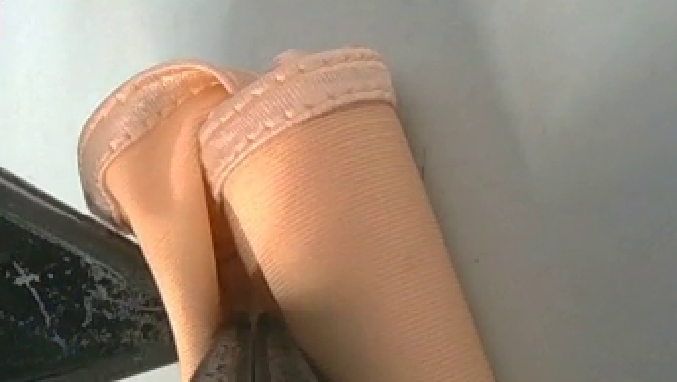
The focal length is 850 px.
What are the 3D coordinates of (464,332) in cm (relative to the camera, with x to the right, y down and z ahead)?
(1.5, 1.8, 10.7)

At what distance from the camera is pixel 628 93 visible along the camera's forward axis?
0.093 meters

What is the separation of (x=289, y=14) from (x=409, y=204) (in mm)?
53

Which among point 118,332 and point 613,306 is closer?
point 613,306

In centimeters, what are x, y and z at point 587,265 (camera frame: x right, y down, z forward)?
(2.8, 0.9, 9.8)

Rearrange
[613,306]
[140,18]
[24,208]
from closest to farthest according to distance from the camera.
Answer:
1. [613,306]
2. [24,208]
3. [140,18]

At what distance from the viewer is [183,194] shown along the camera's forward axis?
118 millimetres

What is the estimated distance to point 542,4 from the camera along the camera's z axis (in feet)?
0.335

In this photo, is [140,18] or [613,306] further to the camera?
[140,18]

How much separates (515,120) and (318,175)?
0.025 m

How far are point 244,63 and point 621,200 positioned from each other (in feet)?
0.284

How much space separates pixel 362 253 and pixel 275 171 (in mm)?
15

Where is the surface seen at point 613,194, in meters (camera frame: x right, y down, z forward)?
(0.030, 0.001, 0.095)

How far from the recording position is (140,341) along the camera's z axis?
13.4cm

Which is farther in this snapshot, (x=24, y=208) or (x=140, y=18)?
(x=140, y=18)

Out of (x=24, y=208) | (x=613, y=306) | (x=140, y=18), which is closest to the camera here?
(x=613, y=306)

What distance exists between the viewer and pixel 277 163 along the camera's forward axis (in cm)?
10.6

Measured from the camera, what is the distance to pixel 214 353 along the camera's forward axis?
121 millimetres

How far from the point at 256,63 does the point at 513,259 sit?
7.0 centimetres

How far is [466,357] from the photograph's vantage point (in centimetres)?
10.5

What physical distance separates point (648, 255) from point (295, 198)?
4.1 centimetres

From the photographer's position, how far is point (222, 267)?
0.122 metres

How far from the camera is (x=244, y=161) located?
107 mm
